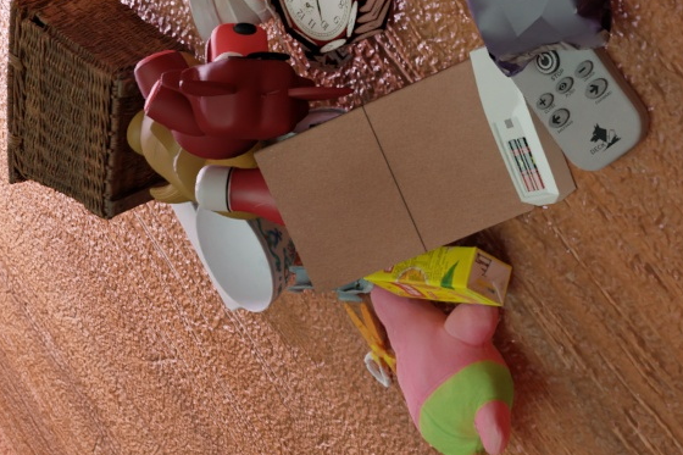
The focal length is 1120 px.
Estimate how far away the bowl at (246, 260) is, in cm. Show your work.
Opposite edges: (249, 220), (250, 311)
Physical size across the view ≈ 10.6 cm
Size in pixels = √((250 - 249)² + (311 - 220)²) = 91 px
Depth = focal length × physical size / size in pixels = 1120 × 10.6 / 91 = 130.5 cm
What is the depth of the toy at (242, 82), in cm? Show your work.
Opposite edges: (135, 66), (350, 92)
Physical size across the view ≈ 19.8 cm
Size in pixels = √((350 - 135)² + (92 - 66)²) = 217 px
Depth = focal length × physical size / size in pixels = 1120 × 19.8 / 217 = 102.2 cm
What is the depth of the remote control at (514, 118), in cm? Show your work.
Opposite edges: (482, 47), (553, 203)
Physical size across the view ≈ 14.2 cm
Size in pixels = √((553 - 482)² + (203 - 47)²) = 171 px
Depth = focal length × physical size / size in pixels = 1120 × 14.2 / 171 = 93.0 cm
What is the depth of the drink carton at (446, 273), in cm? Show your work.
Opposite edges: (364, 278), (508, 290)
Physical size across the view ≈ 13.6 cm
Size in pixels = √((508 - 364)² + (290 - 278)²) = 144 px
Depth = focal length × physical size / size in pixels = 1120 × 13.6 / 144 = 105.8 cm
